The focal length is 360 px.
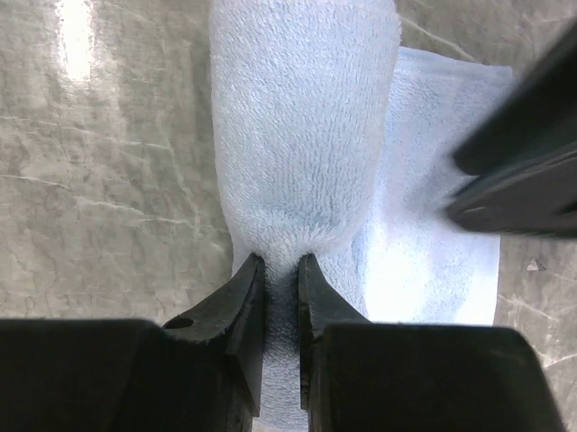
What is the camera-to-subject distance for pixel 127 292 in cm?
16.5

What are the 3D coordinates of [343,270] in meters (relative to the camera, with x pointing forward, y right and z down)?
(0.157, 0.021, 0.025)

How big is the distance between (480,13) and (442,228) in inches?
4.39

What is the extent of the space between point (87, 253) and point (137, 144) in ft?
0.18

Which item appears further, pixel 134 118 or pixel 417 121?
pixel 417 121

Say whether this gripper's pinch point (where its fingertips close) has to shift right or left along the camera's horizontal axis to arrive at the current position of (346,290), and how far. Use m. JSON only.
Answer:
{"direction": "right", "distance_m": 0.029}

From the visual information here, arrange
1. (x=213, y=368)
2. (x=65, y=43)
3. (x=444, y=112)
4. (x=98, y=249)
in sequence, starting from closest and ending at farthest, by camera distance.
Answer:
(x=213, y=368) < (x=65, y=43) < (x=98, y=249) < (x=444, y=112)

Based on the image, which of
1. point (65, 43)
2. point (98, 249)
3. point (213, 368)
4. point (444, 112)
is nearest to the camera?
point (213, 368)

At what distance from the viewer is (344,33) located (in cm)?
12.9

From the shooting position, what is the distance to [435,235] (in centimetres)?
19.8

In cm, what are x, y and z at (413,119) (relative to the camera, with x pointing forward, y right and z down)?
(17.5, 5.8, -4.7)

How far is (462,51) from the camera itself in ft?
0.59

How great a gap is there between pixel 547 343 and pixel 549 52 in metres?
0.22

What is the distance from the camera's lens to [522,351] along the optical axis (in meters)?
0.03

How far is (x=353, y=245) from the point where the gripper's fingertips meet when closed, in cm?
4.8

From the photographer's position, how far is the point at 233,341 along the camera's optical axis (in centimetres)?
6.9

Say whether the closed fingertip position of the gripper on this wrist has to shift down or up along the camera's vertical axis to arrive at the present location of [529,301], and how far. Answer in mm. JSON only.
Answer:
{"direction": "down", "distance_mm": 41}

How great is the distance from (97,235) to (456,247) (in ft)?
0.62

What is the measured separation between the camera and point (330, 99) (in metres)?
0.13

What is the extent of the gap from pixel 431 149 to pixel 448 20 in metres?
0.06

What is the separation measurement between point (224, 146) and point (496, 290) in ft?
0.64

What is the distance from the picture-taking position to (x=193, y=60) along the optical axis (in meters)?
0.15

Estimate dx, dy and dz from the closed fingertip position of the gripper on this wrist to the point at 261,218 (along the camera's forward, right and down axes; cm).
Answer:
(-1.4, -0.8, -1.7)

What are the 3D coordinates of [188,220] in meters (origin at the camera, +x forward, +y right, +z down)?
(0.164, -0.049, 0.003)

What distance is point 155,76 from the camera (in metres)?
0.14

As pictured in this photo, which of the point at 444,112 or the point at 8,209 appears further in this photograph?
the point at 444,112
